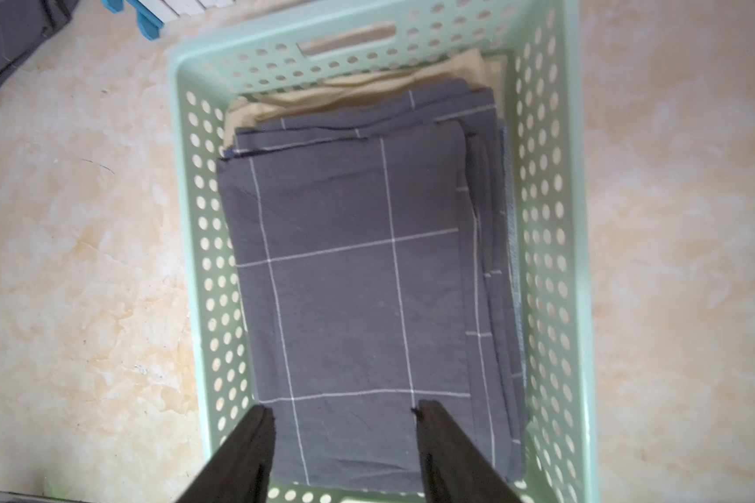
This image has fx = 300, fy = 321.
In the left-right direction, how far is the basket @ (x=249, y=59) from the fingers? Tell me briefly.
Just about 65 mm left.
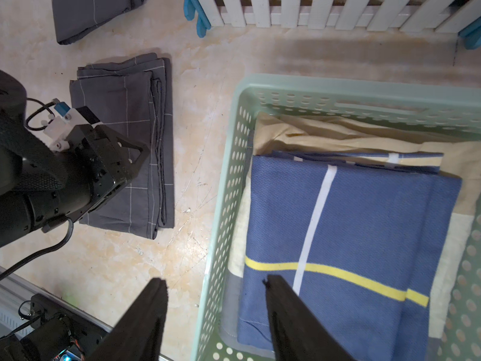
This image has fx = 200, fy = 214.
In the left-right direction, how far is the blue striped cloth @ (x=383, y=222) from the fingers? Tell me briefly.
Just about 157 mm right.
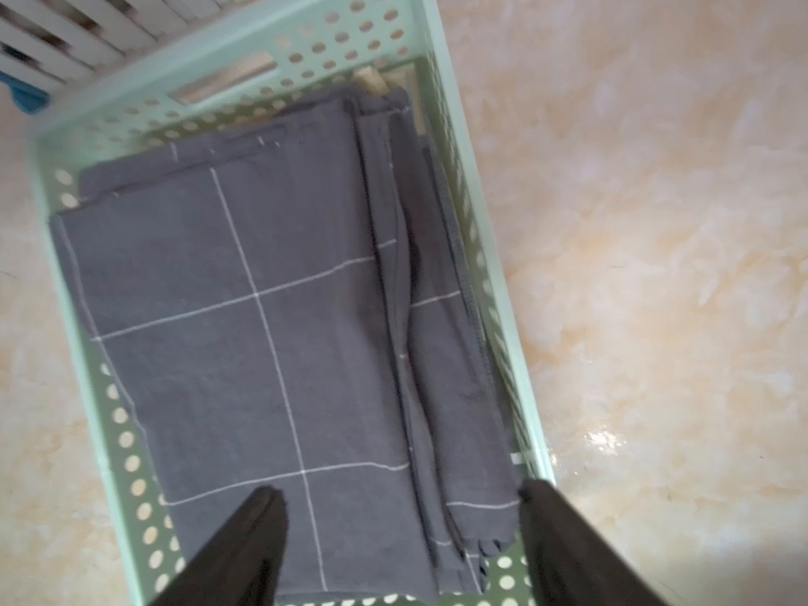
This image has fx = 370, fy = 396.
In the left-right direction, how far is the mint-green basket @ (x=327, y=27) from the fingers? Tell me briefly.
Just about 38 mm left.
